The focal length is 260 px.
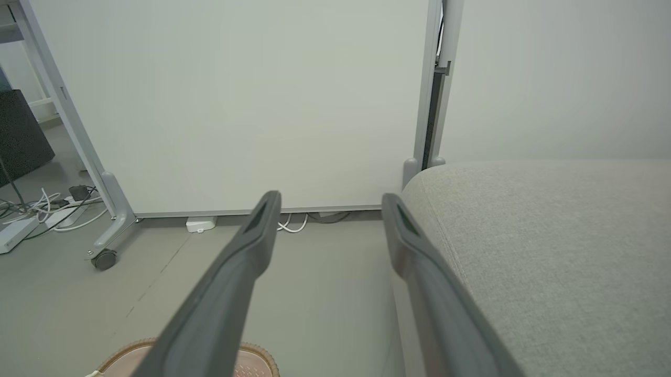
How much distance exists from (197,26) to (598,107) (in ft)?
3.509

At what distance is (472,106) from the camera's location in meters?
0.679

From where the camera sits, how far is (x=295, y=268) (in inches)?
28.86

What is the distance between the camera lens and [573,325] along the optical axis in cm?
19.1

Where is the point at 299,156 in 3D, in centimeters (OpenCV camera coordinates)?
(-10.2, -9.1, 76.4)

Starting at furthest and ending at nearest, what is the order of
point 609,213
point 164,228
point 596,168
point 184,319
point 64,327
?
point 164,228 → point 64,327 → point 596,168 → point 609,213 → point 184,319

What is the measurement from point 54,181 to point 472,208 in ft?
6.858

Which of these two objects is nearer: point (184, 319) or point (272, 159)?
point (184, 319)

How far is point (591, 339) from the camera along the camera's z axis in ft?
0.587

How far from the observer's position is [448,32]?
59.5 cm

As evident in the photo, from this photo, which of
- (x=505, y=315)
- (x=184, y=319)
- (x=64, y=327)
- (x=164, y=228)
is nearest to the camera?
(x=184, y=319)

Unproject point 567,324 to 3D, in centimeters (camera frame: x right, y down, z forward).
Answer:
(18.7, 11.1, 19.2)

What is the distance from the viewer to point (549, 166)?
0.418 meters

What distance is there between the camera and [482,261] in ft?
0.883

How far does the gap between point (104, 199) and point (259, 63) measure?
2.532 feet

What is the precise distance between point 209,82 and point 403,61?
1.646 feet

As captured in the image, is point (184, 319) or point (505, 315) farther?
point (505, 315)

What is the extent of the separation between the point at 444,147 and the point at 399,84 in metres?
0.235

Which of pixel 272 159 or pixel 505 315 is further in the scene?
pixel 272 159

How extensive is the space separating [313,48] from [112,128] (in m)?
0.633

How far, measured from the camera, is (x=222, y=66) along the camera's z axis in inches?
25.15

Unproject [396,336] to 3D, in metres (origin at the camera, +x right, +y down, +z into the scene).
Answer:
(0.137, 0.325, 0.544)

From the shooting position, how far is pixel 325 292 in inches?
25.94
